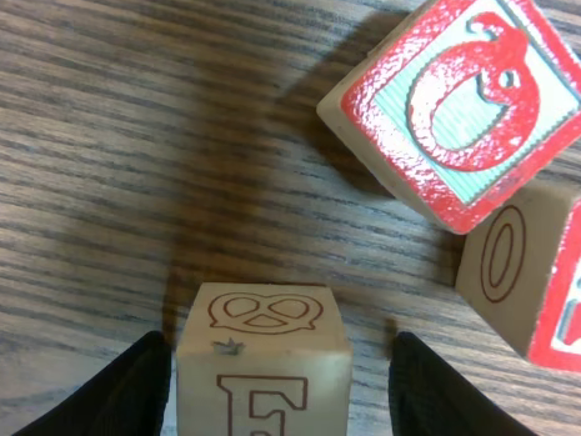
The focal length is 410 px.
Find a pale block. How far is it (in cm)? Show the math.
Location: (266, 386)
Edges: (176, 359), (351, 359)
Size in pixels = 351 - 176 = 175 px
True size ~ 2.9 cm
Distance = focal length * true size / size in pixels = 410 * 2.9 / 175 = 6.8 cm
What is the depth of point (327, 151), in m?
0.090
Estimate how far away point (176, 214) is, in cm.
9.3
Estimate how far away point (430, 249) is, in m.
0.095
